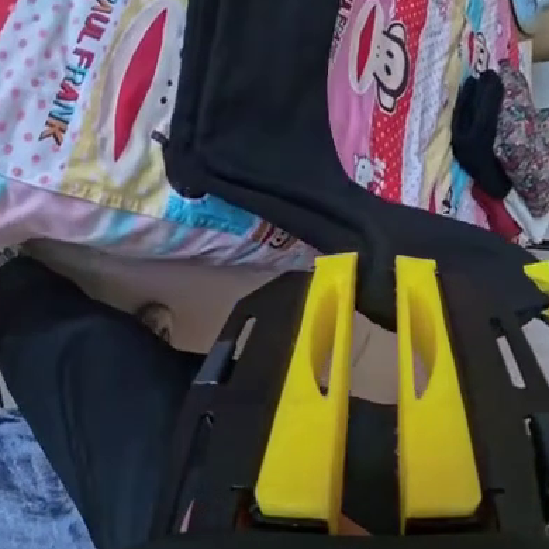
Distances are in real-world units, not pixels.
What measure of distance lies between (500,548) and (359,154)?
67.2cm

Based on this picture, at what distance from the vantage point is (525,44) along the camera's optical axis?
1.217m

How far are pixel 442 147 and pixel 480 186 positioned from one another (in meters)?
0.192

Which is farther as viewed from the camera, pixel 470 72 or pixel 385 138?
pixel 470 72

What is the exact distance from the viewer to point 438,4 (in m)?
0.782

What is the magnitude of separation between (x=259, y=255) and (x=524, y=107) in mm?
783

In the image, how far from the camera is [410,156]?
0.760m

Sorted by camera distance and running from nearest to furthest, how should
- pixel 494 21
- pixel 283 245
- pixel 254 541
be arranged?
pixel 254 541 < pixel 283 245 < pixel 494 21

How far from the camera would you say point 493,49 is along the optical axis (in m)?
1.023

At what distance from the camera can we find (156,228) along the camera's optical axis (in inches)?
17.36

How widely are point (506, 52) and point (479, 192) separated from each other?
2.007ft

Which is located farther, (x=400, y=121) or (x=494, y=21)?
(x=494, y=21)

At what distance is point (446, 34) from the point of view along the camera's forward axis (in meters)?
0.819

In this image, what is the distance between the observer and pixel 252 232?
507 mm

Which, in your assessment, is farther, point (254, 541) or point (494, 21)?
point (494, 21)

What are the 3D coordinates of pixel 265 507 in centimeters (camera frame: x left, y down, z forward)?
(0.3, 4.1, 6.5)

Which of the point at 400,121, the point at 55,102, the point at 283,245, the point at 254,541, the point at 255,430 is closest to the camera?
the point at 254,541

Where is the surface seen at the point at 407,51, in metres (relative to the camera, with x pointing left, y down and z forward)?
(-0.260, -0.477, 0.731)

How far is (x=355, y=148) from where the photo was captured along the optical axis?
2.141ft

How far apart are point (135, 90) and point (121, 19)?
0.083 metres

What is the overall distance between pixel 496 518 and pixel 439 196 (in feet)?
2.916

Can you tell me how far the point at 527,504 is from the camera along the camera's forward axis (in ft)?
0.172

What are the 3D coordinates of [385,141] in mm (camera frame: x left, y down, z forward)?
(-202, -254, 707)
